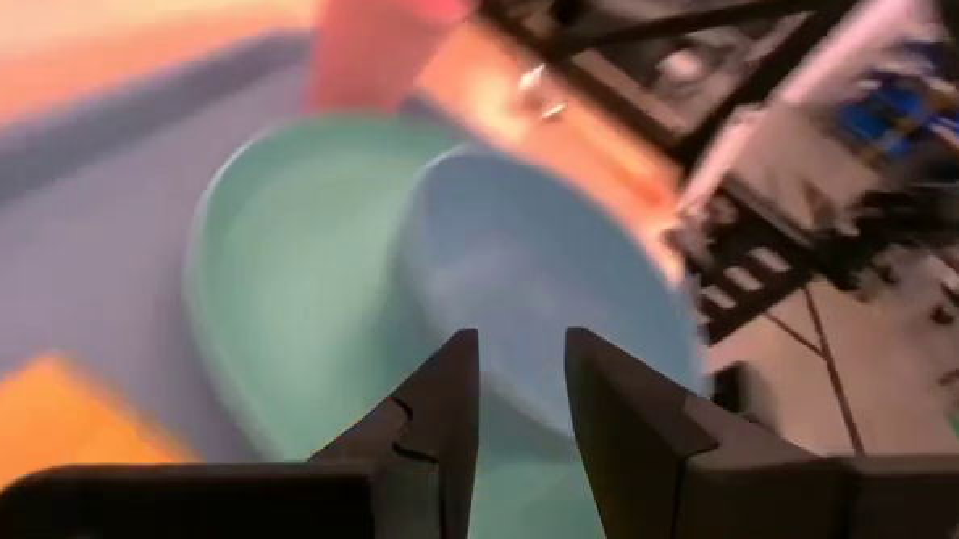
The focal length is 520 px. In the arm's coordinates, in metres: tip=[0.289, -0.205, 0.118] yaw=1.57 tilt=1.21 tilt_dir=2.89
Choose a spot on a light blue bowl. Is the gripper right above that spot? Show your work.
Light blue bowl: at (531, 265)
Spot straight below the gripper: (301, 521)
Gap right in the picture ≈ 0.084 m
Gap up in the picture ≈ 0.134 m
Picture right, in the arm's axes = (cos(yaw), sin(yaw)) = (cos(1.57), sin(1.57)) = (0.001, 1.000)
Picture up, in the arm's axes = (-sin(yaw), cos(yaw)) = (-1.000, 0.001)
Move = gap right * picture right + gap up * picture up = 0.084 * (0.001, 1.000) + 0.134 * (-1.000, 0.001) = (-0.134, 0.084) m
Target = tip + move = (0.289, -0.205) + (-0.134, 0.084) = (0.155, -0.121) m
Length of the move = sqrt((-0.134)^2 + 0.084^2) = 0.158 m
Lined up (within 0.02 m)? 0.158 >= 0.02, so no
